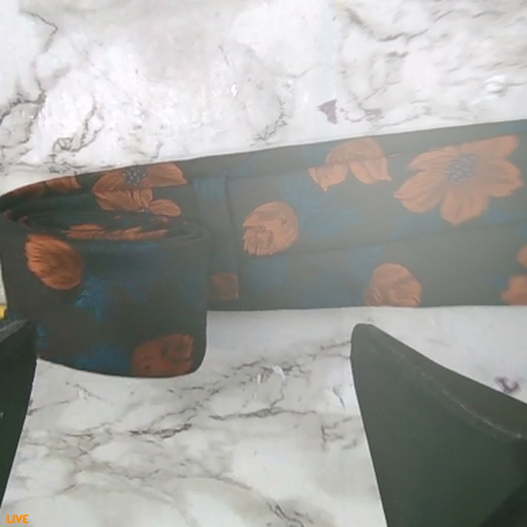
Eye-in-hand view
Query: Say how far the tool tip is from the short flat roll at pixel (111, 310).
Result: ~0.045 meters
